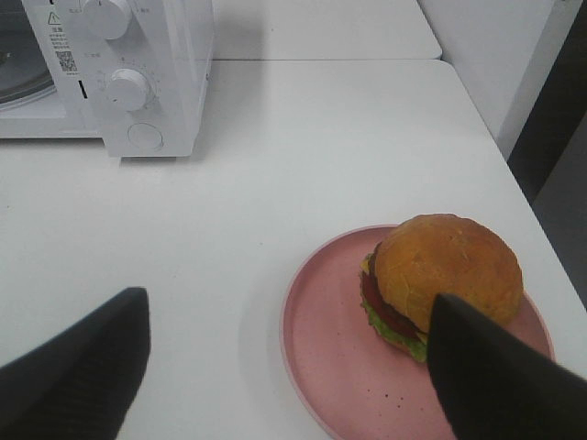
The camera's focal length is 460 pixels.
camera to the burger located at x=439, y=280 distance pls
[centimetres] Roughly 30.6 centimetres from the viewpoint.
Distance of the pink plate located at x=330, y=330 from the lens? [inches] Roughly 14.7 inches from the viewpoint.
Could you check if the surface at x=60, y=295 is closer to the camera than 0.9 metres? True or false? True
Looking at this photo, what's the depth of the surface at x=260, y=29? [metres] The camera is 0.768 metres from the surface at x=260, y=29.
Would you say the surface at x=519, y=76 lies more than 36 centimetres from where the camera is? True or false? True
